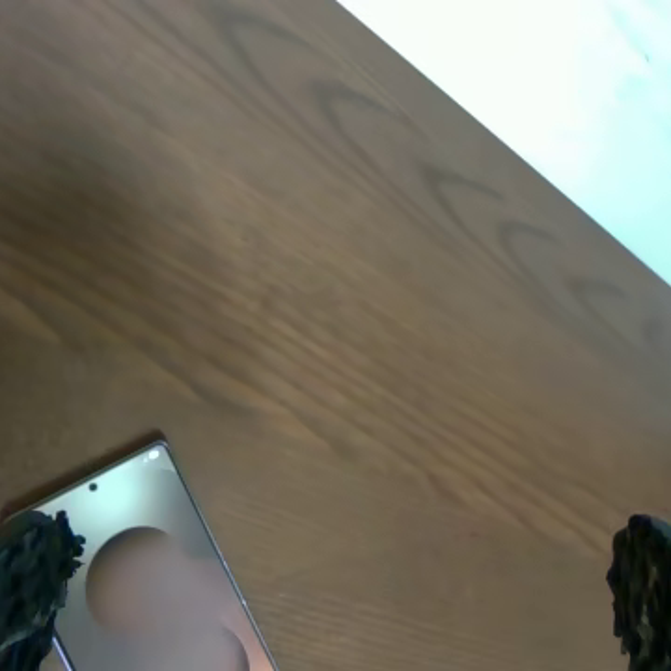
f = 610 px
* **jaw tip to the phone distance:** 209 mm
